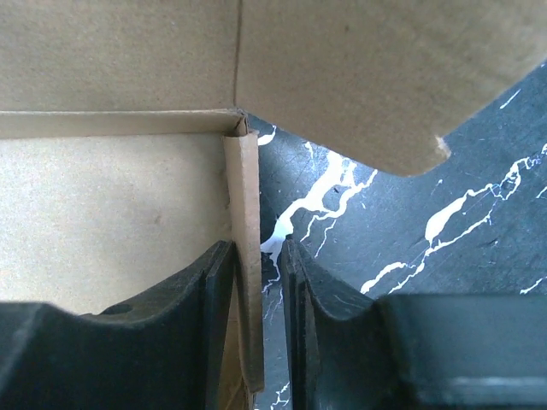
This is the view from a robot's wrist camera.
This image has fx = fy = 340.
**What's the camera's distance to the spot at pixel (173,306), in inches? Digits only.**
2.9

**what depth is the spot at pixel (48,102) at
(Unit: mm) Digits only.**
116

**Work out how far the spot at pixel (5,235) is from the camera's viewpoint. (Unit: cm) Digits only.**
14.2

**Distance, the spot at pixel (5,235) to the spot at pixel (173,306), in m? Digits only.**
0.116

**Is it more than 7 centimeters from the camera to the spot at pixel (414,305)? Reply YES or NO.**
NO.

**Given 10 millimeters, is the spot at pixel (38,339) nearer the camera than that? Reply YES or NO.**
NO.

